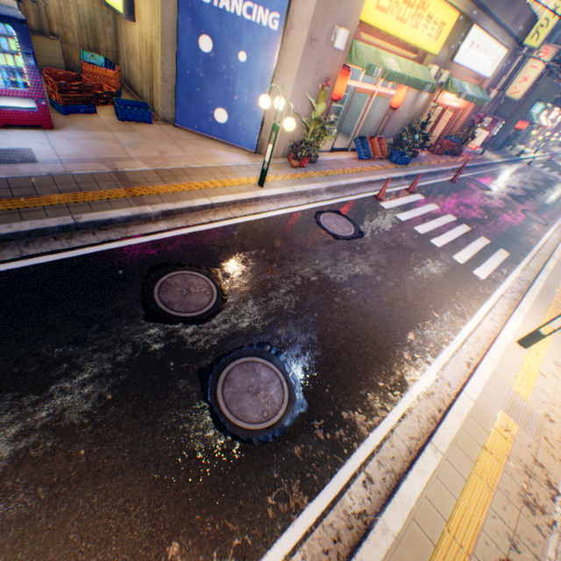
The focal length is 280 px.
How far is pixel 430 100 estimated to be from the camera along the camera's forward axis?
45.1ft

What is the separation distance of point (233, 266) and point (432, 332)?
4490mm

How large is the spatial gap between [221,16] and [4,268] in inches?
296

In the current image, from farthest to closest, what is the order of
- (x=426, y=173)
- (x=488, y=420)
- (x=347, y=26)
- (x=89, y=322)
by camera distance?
(x=426, y=173)
(x=347, y=26)
(x=488, y=420)
(x=89, y=322)

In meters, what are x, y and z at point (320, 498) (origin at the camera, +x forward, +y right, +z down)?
(3.39, 0.48, 2.63)

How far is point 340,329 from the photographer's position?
5.38 meters

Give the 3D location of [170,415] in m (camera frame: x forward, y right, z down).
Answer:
(3.55, -1.39, 1.70)

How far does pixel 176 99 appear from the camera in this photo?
27.5 ft

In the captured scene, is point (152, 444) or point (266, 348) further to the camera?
point (266, 348)

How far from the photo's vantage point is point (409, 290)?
691 centimetres

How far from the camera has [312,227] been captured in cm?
764

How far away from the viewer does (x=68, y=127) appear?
23.6 feet

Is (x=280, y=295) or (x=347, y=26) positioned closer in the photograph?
(x=280, y=295)

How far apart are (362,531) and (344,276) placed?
448 cm

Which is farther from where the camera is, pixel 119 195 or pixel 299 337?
pixel 119 195

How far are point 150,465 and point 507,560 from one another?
14.2ft

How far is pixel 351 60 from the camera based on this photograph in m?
8.49

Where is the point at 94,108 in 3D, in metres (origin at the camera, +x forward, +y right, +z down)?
(7.96, -5.28, -4.89)

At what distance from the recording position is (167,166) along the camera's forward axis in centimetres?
727

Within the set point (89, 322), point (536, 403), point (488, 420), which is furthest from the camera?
point (536, 403)

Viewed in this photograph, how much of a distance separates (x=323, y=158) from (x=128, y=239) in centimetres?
836

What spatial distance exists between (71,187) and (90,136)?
2481 mm

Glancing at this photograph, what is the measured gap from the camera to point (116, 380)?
3.64m
